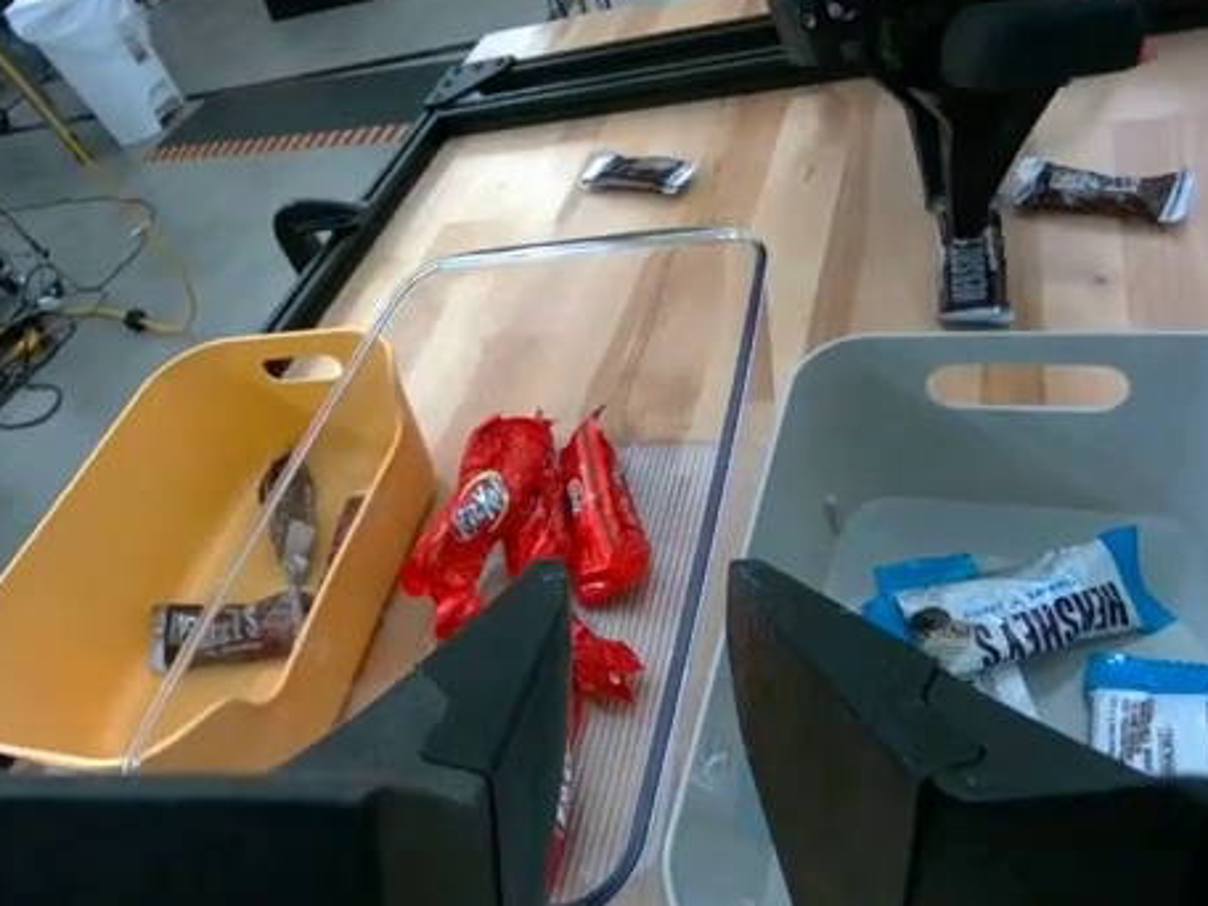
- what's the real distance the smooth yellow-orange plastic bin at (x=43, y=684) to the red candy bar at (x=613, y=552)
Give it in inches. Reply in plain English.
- A string stretched from the smooth yellow-orange plastic bin at (x=43, y=684) to the red candy bar at (x=613, y=552) would measure 9.6 inches.
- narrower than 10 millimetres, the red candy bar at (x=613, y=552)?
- No
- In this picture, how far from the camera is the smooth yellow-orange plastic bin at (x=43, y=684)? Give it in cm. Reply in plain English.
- In this image, the depth of the smooth yellow-orange plastic bin at (x=43, y=684) is roughly 35.6 centimetres.
